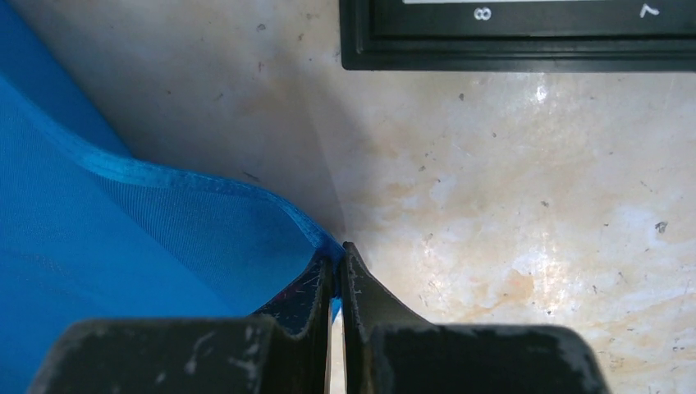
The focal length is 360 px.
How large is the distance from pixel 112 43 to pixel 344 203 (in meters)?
0.098

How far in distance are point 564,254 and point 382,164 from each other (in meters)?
0.085

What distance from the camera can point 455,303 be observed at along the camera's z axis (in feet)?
0.560

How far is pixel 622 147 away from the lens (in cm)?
11.6

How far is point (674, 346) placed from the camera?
0.169m

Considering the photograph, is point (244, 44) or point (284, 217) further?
point (284, 217)

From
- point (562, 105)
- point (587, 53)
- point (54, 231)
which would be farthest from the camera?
point (54, 231)

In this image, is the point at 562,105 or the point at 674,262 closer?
the point at 562,105

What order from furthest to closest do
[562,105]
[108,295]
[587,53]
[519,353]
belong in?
[108,295] > [562,105] > [587,53] > [519,353]

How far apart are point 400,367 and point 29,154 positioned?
186mm

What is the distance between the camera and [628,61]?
83 millimetres

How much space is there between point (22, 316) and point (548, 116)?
1.053ft

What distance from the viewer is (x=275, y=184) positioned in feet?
0.468

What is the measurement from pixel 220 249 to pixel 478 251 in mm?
115

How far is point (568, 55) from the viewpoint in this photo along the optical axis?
0.084m

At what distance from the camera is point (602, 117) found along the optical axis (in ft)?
0.366

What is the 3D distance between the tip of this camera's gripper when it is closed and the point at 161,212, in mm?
80

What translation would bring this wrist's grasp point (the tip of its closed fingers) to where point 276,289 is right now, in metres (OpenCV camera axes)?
(-0.031, 0.023, 0.023)

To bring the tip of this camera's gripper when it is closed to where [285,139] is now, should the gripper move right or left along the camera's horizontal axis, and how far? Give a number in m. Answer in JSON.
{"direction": "left", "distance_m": 0.019}

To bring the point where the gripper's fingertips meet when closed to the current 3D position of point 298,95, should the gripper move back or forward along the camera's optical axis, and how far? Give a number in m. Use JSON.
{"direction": "back", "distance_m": 0.029}

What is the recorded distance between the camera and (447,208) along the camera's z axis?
0.457ft

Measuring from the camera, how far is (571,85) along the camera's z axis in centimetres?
10.7

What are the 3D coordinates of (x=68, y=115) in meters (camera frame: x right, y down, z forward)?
(-0.102, -0.031, 0.127)

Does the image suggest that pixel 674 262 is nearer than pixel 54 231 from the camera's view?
Yes

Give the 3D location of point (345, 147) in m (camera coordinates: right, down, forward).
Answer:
(-0.001, -0.019, 0.129)

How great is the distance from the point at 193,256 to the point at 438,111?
0.427 feet

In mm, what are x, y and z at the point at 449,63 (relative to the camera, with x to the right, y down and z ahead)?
(25, -34, 88)
